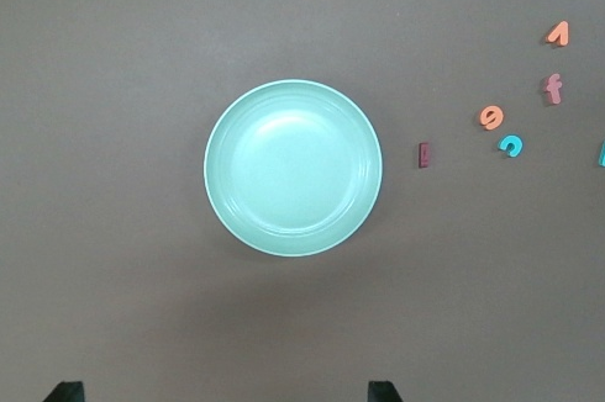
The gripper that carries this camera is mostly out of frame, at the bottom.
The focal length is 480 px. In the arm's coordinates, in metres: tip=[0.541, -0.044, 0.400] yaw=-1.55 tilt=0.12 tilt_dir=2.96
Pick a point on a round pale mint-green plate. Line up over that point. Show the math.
Round pale mint-green plate: pixel (294, 163)
Spot straight below the gripper: (257, 195)
Error right in the image ≈ 0.043 m
Error up in the image ≈ 0.036 m
Image right, in the arm's axes = (cos(yaw), sin(yaw)) = (cos(-1.55), sin(-1.55)) = (0.021, -1.000)
Image up, in the arm's axes = (-sin(yaw), cos(yaw)) = (1.000, 0.021)
Move = error right * image right + error up * image up = 0.043 * (0.021, -1.000) + 0.036 * (1.000, 0.021) = (0.037, -0.042) m
Goal = tip + move = (0.541, -0.044) + (0.037, -0.042) = (0.578, -0.086) m
Length of the move = sqrt(0.037^2 + (-0.042)^2) = 0.056 m
Already lined up (within 0.02 m)? 0.056 >= 0.02, so no
